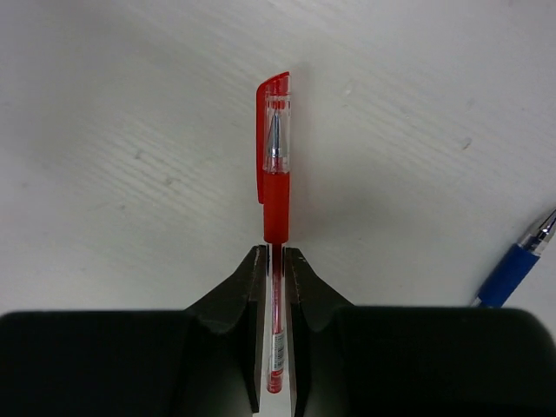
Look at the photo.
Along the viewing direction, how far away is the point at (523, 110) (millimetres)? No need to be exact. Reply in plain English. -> Roughly 131 millimeters from the viewpoint.
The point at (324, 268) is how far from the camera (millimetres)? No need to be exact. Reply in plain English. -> I'd say 159 millimeters.
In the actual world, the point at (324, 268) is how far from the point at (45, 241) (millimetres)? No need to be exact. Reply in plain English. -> About 136 millimeters.
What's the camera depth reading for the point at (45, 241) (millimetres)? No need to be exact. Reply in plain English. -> I'd say 166 millimeters.
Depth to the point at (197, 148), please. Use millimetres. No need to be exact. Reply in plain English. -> 146 millimeters from the camera.
